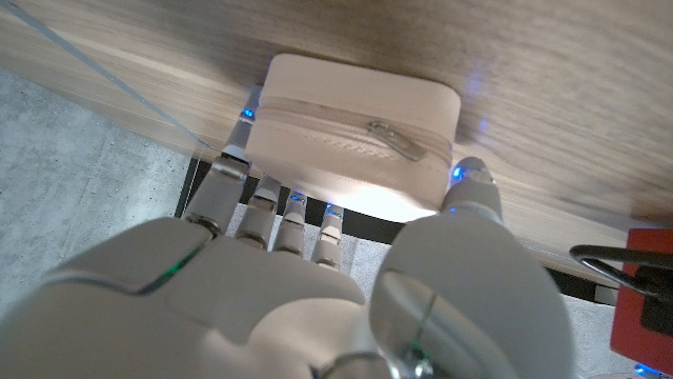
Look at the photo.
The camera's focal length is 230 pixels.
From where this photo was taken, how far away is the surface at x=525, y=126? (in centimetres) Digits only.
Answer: 9.5
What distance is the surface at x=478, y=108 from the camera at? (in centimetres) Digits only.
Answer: 9.3
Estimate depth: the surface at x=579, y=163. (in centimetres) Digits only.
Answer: 10.9
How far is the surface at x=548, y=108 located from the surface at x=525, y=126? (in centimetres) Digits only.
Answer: 1.3
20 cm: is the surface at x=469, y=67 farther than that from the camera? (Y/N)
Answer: N
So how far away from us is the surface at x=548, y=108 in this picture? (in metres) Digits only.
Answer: 0.082
